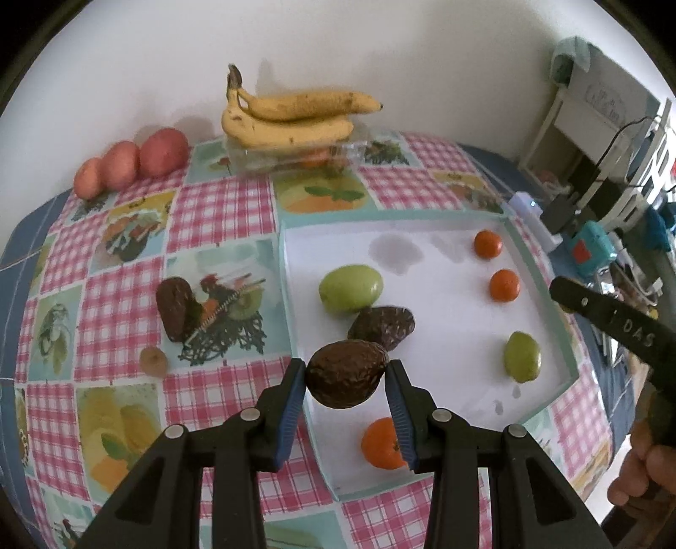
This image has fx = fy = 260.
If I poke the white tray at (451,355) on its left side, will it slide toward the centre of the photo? No
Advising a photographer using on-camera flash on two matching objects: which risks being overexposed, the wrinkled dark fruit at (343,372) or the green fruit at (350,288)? The wrinkled dark fruit
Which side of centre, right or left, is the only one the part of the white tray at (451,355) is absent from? Left
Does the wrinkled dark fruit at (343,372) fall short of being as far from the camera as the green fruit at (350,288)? Yes
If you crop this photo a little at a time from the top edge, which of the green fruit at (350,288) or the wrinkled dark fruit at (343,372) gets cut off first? The green fruit
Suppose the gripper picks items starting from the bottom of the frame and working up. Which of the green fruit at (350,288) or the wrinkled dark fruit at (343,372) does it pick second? The green fruit
